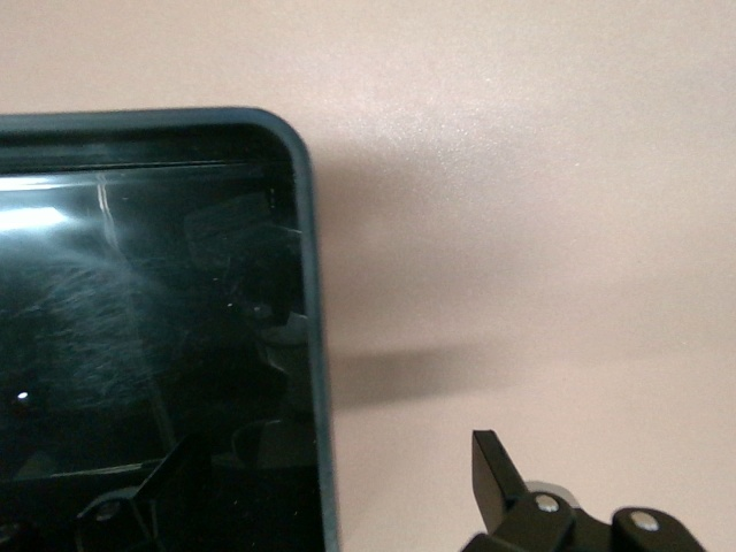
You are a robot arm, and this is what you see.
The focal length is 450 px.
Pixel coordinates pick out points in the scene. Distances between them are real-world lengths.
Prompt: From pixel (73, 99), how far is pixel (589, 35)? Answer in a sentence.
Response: Measured point to point, pixel (73, 99) and pixel (589, 35) are 0.222 m apart.

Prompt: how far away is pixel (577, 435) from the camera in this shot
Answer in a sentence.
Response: From the lens, pixel (577, 435) is about 0.236 m away.

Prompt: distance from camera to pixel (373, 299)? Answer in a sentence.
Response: Along the camera's viewing axis, pixel (373, 299) is 0.216 m out.

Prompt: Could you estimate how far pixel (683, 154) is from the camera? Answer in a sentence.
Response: Looking through the camera, pixel (683, 154) is about 0.200 m away.

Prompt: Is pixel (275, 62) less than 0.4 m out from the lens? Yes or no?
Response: yes

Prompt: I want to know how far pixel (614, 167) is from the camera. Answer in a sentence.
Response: The depth of pixel (614, 167) is 0.201 m.

